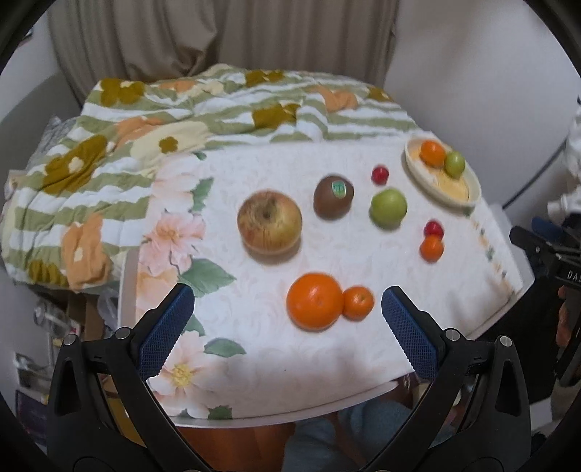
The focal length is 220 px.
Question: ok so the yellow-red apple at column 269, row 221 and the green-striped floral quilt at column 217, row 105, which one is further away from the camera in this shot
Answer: green-striped floral quilt

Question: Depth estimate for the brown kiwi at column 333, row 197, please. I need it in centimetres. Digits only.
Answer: 28.1

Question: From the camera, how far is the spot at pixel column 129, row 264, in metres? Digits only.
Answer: 0.206

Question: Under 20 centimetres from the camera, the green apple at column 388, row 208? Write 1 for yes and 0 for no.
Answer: 0

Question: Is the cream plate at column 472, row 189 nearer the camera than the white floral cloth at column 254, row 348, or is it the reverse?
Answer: white floral cloth

